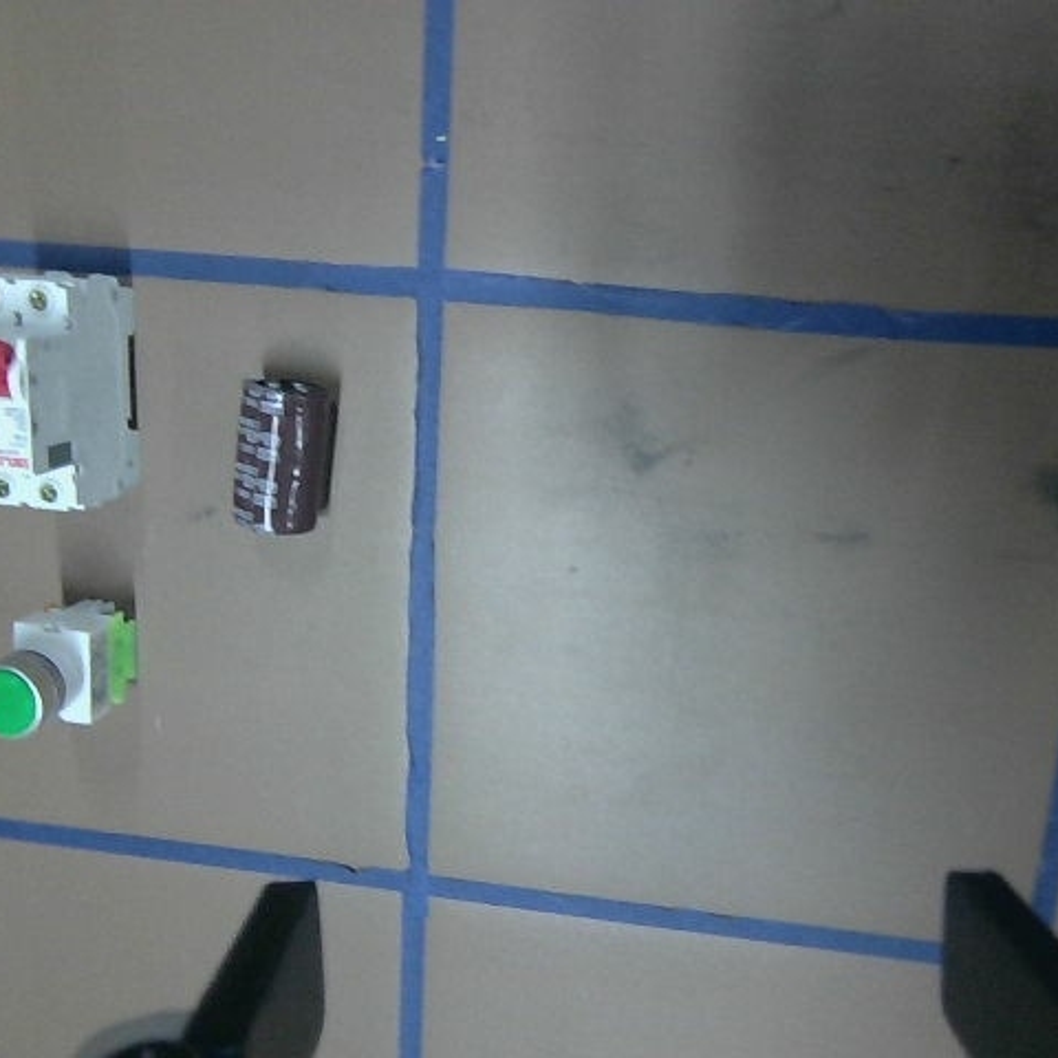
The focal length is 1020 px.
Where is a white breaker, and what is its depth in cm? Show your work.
Position in the image: (31, 386)
Opposite edges: (21, 277), (28, 506)
Size in the image = sqrt((28 - 21)^2 + (506 - 277)^2) = 229 px
Actual size: about 7.6 cm
Depth = focal length * actual size / size in the image = 1020 * 7.6 / 229 = 33.9 cm
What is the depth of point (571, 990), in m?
0.420
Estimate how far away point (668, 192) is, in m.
0.343
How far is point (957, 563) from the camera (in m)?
0.359
